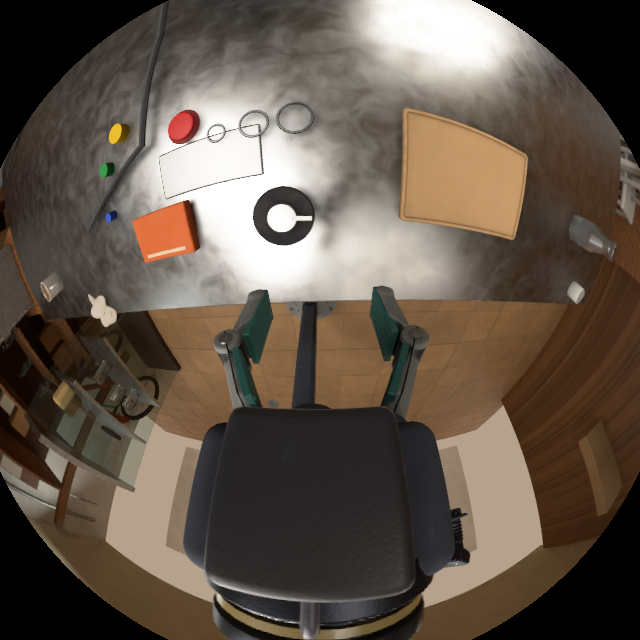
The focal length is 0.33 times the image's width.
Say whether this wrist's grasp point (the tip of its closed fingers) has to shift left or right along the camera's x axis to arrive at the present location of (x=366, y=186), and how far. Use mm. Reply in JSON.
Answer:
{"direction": "right", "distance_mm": 82}

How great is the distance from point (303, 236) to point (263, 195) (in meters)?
0.102

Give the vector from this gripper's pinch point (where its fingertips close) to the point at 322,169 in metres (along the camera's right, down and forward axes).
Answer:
(0.004, -0.252, 0.166)

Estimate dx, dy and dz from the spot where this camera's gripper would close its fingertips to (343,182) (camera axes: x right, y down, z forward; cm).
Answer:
(4.0, -23.3, 18.1)

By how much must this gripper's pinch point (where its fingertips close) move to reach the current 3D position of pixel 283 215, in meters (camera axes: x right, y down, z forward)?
(-0.061, -0.168, 0.186)

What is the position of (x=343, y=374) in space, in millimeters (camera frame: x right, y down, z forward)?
(225, 522, 1992)

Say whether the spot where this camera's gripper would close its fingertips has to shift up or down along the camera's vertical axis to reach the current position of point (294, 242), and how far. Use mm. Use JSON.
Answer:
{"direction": "up", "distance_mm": 133}

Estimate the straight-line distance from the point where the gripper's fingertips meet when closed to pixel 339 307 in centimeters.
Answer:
137.5

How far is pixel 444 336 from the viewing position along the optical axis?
5.524 ft

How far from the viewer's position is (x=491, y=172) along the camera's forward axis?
257mm

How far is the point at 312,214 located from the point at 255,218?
100 millimetres

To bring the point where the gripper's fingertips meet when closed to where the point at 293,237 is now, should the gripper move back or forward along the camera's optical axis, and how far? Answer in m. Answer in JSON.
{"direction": "forward", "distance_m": 0.221}

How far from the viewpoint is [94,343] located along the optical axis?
3.410 feet

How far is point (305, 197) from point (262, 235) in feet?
0.336

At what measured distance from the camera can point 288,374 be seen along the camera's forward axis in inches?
78.71

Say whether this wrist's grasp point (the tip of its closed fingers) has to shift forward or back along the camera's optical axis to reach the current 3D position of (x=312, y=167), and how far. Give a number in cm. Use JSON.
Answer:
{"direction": "forward", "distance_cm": 16.4}

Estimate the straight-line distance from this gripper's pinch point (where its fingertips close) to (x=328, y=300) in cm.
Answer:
34.1

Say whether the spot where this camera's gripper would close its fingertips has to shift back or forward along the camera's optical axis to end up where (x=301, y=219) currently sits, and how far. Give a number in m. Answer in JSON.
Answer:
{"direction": "forward", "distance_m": 0.188}

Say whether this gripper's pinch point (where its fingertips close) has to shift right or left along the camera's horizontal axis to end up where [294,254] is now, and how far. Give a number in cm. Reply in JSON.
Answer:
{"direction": "left", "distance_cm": 5.1}

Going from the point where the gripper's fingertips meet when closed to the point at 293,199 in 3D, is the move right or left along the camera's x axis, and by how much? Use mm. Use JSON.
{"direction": "left", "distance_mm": 44}
